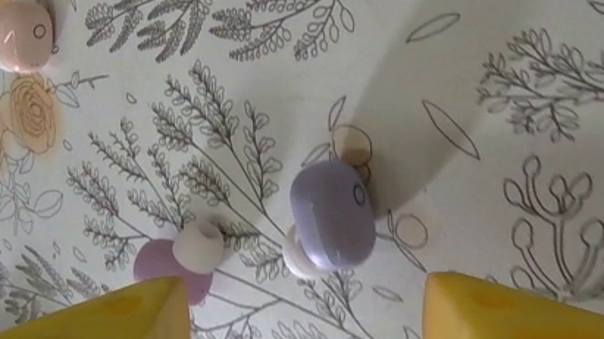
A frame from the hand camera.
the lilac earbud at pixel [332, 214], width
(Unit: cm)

about 1.5 centimetres

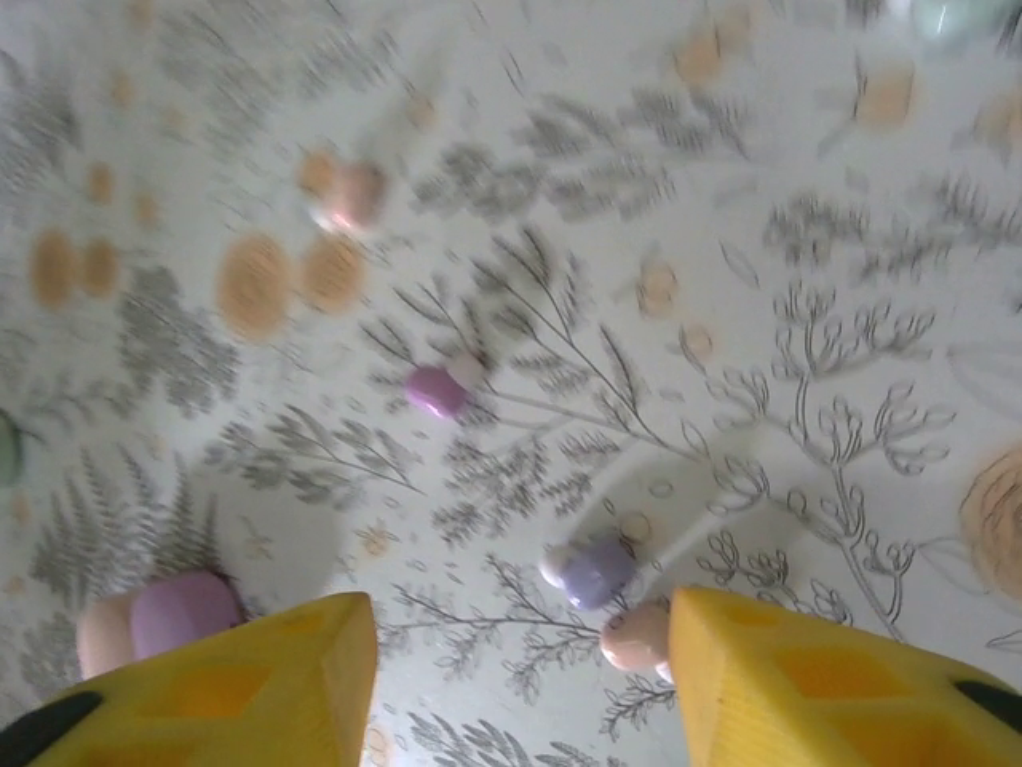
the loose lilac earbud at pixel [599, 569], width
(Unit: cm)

about 2.3 centimetres

